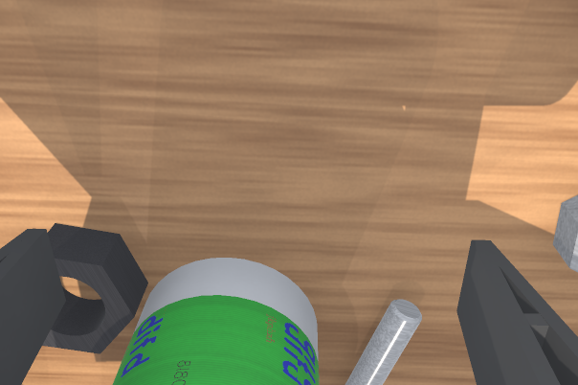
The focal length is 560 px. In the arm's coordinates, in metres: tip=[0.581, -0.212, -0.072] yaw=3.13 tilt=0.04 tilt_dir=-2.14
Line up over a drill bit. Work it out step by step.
Drill bit: pixel (369, 373)
Spot straight below the gripper: (267, 209)
Offset right in the image ~ 0.026 m
Offset up in the image ~ -0.043 m
Image right, in the arm's axes = (cos(yaw), sin(yaw)) = (cos(3.13), sin(3.13)) = (-1.000, 0.012)
Image up, in the arm's axes = (-sin(yaw), cos(yaw)) = (-0.012, -1.000)
Move = offset right * image right + offset up * image up = 0.026 * (-1.000, 0.012) + (-0.043) * (-0.012, -1.000) = (-0.025, 0.043) m
Target = tip + move = (0.581, -0.212) + (-0.025, 0.043) = (0.556, -0.169) m
Length of the move = sqrt((-0.025)**2 + 0.043**2) = 0.050 m
Lined up to begin with (within 0.02 m)? 0.050 >= 0.02, so no
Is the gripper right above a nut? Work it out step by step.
Nut: pixel (102, 273)
Spot straight below the gripper: (267, 209)
Offset right in the image ~ -0.034 m
Offset up in the image ~ -0.008 m
Image right, in the arm's axes = (cos(yaw), sin(yaw)) = (cos(3.13), sin(3.13)) = (-1.000, 0.012)
Image up, in the arm's axes = (-sin(yaw), cos(yaw)) = (-0.012, -1.000)
Move = offset right * image right + offset up * image up = -0.034 * (-1.000, 0.012) + (-0.008) * (-0.012, -1.000) = (0.034, 0.008) m
Target = tip + move = (0.581, -0.212) + (0.034, 0.008) = (0.615, -0.204) m
Length of the move = sqrt(0.034**2 + 0.008**2) = 0.035 m
Lined up (within 0.02 m)? 0.035 >= 0.02, so no
